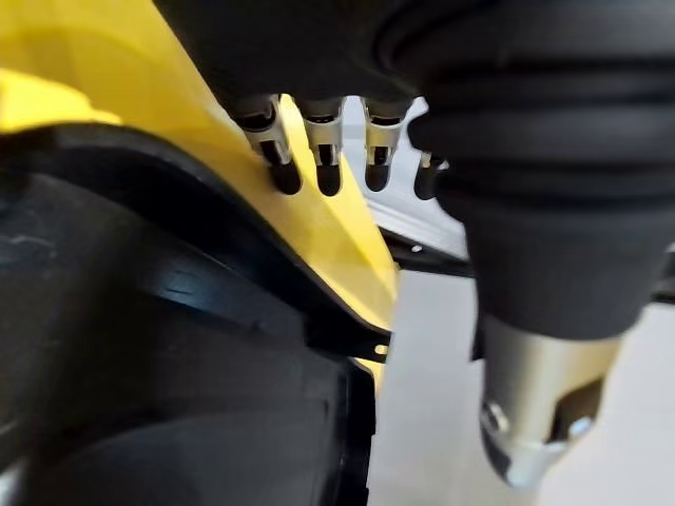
How much extra depth does the spot at pixel (236, 279) have over the spot at pixel (517, 382)?
(a) 16.8 cm (b) 8.6 cm
Answer:
b
Who is nearer to the camera, the spot at pixel (513, 328) or the spot at pixel (139, 83)?
(a) the spot at pixel (139, 83) (b) the spot at pixel (513, 328)
Answer:
b
hey which is further back, the spot at pixel (99, 444) or the spot at pixel (271, 260)
(a) the spot at pixel (271, 260) (b) the spot at pixel (99, 444)
Answer:
a
Estimate depth: the spot at pixel (38, 443).
(a) 32.2 cm (b) 8.9 cm (c) 16.9 cm (d) 4.7 cm
Answer:
b
If you measured straight from the spot at pixel (139, 83) to the spot at pixel (38, 443) with a ruler, what would you get?
(a) 20.9 cm (b) 40.3 cm (c) 10.8 cm
Answer:
c
Please determine how far apart the spot at pixel (99, 444) and the spot at pixel (271, 260) are.
(a) 8.9 cm (b) 3.0 cm (c) 15.2 cm (d) 5.2 cm
Answer:
a
